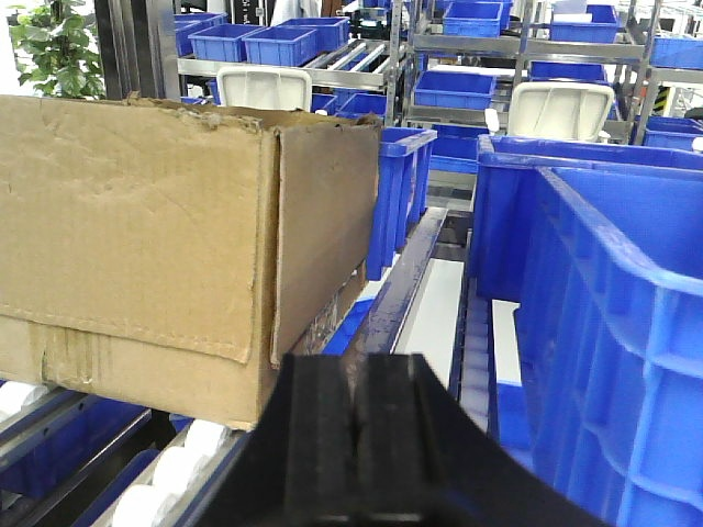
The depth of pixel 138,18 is 85.8 centimetres.
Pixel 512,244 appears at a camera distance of 66.3 centimetres.
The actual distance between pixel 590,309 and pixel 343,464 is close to 22.4 centimetres.
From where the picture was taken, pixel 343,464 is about 8.2 centimetres away.
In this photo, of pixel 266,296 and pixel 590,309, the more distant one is pixel 266,296.
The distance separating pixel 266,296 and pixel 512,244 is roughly 41.2 centimetres.
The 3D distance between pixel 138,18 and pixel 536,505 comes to 94.9 centimetres.
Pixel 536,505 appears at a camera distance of 7.0 centimetres.
